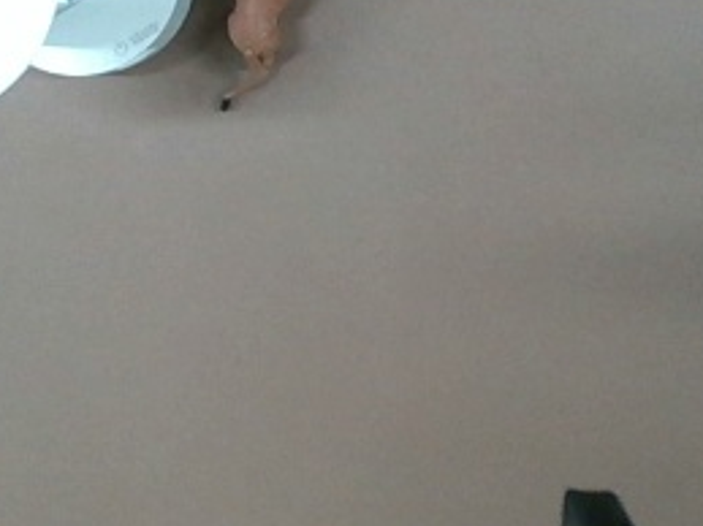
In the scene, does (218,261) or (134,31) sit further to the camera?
(218,261)

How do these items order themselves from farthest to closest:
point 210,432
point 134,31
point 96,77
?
point 210,432, point 96,77, point 134,31

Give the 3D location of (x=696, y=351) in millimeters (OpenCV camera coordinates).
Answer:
(194, 49, 609)

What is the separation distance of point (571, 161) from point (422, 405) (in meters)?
0.166

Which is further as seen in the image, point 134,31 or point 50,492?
point 50,492

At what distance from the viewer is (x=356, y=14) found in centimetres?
57.7

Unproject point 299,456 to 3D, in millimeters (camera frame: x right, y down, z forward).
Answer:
(-31, 113, 639)

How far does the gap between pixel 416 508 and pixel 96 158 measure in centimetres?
27.9

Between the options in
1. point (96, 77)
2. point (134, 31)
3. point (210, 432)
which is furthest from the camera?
point (210, 432)

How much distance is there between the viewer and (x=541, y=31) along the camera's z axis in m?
0.573

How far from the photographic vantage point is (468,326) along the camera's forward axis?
2.015ft

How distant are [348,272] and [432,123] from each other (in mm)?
99

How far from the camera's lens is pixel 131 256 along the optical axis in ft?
2.026

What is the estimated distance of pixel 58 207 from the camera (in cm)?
61.4

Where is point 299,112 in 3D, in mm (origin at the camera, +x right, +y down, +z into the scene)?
(-30, -86, 592)

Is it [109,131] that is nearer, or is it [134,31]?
[134,31]

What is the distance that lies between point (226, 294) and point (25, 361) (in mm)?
131

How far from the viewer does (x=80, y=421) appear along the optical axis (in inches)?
25.33

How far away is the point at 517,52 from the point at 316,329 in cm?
19.6

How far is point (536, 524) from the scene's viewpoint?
639mm

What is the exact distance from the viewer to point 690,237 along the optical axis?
594 millimetres

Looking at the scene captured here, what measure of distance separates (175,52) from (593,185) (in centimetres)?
24.7

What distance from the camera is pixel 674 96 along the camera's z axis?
0.576 metres
